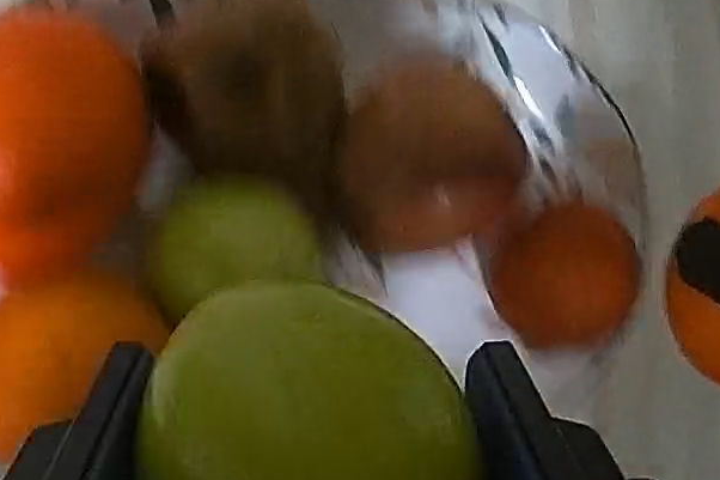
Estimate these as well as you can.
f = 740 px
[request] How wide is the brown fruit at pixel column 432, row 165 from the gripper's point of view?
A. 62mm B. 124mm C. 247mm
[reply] A. 62mm
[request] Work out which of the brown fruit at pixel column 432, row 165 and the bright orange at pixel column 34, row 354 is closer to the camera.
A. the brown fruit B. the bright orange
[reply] B. the bright orange
